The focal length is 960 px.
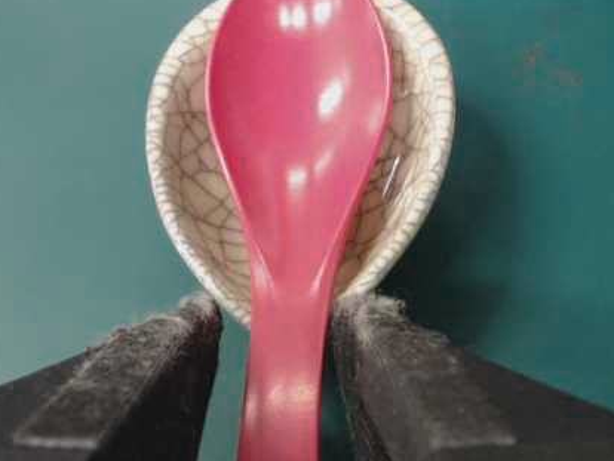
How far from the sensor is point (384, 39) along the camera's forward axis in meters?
0.200

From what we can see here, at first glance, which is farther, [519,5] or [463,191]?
[519,5]

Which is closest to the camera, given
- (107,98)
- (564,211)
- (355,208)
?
(355,208)

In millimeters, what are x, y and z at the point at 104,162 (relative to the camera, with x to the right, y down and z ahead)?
(-49, -17, 235)

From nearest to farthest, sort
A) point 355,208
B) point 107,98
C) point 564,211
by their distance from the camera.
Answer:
1. point 355,208
2. point 564,211
3. point 107,98

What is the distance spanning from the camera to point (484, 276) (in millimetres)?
207

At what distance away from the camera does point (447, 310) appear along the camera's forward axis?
0.665ft

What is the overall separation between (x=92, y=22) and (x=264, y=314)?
0.396ft

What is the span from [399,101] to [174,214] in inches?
2.09

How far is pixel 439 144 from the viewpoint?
0.619 feet

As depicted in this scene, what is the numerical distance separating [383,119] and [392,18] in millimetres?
29

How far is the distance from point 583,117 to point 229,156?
88 mm

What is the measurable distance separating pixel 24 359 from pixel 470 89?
122mm

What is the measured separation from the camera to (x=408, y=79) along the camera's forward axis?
0.206m

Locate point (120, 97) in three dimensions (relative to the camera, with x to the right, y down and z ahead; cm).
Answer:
(-4.7, -3.4, 24.7)

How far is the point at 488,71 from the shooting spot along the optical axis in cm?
24.0

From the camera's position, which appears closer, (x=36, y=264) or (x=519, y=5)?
(x=36, y=264)

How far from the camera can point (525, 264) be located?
8.17 inches

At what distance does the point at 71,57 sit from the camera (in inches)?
10.09

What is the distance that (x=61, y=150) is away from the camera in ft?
0.782

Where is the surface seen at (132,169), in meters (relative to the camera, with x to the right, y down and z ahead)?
(-0.042, -0.015, 0.233)

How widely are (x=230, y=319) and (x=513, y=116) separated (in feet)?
0.276

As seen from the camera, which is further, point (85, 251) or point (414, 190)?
point (85, 251)
